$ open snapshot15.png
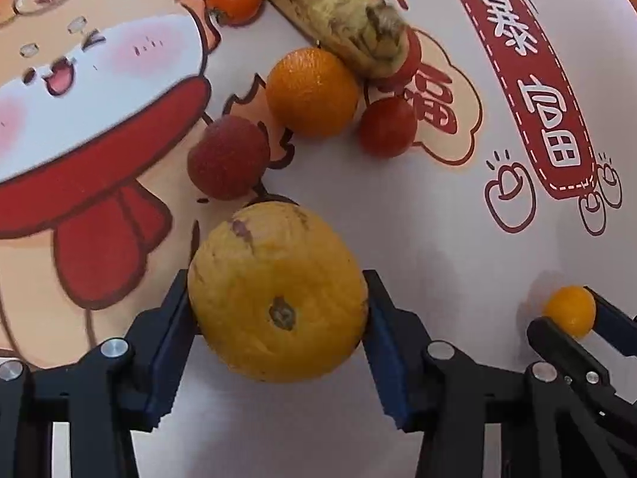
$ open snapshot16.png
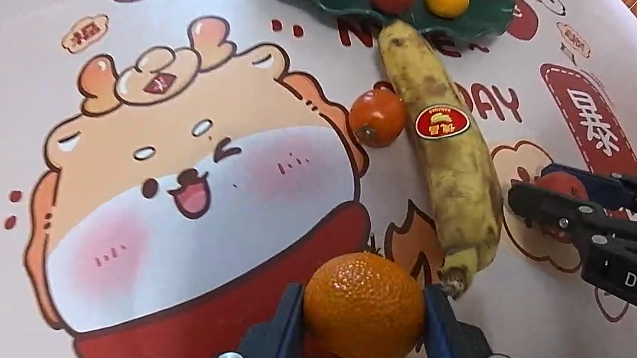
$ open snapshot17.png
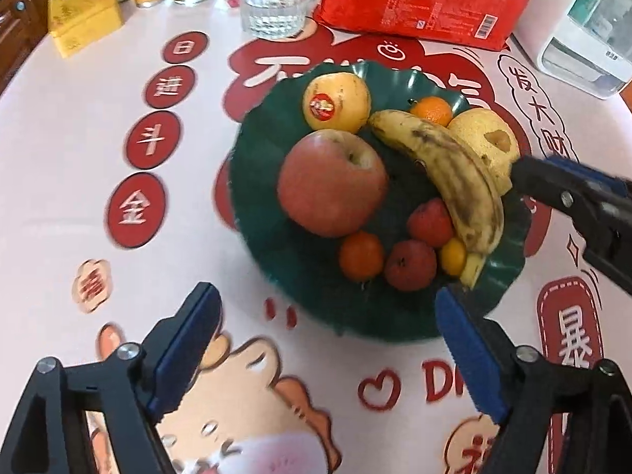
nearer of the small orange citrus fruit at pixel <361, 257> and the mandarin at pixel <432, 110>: small orange citrus fruit
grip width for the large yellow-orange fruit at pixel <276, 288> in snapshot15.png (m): 0.046
